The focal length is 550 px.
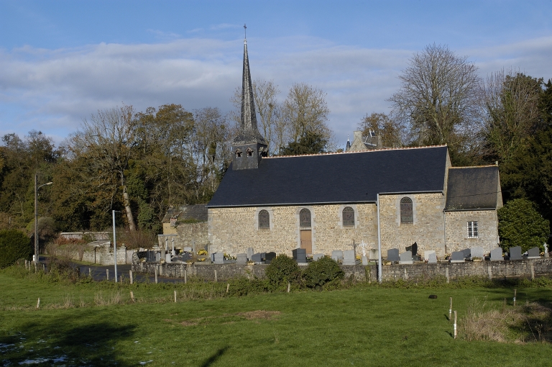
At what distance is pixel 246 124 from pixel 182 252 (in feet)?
34.8

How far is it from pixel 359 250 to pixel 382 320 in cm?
1647

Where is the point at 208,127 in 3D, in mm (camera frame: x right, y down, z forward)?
(-7438, -6179, 59844)

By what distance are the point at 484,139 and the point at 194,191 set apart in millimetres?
27718

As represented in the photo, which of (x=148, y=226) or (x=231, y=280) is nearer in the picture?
(x=231, y=280)

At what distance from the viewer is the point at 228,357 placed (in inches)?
506

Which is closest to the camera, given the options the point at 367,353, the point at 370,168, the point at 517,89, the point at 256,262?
the point at 367,353

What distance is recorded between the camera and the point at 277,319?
1756 cm

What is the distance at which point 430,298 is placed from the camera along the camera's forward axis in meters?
20.8

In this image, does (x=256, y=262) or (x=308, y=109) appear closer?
(x=256, y=262)

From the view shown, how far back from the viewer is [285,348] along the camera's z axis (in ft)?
44.4

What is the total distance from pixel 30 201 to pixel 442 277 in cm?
4743

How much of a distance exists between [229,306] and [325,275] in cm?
551

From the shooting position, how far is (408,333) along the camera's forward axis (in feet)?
48.7

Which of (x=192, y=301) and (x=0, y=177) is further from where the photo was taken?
(x=0, y=177)

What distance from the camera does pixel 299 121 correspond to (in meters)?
57.7

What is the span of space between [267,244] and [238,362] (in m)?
22.9

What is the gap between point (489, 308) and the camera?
17.7m

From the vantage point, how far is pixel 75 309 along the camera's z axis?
19.7 metres

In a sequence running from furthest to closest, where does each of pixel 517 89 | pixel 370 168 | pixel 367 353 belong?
pixel 517 89 > pixel 370 168 > pixel 367 353

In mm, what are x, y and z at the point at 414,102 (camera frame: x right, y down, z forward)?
(12430, -7265, 49094)

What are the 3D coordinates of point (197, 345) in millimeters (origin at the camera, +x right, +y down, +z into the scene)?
(-2028, 4176, 14078)

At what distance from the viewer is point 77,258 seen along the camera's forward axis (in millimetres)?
42438
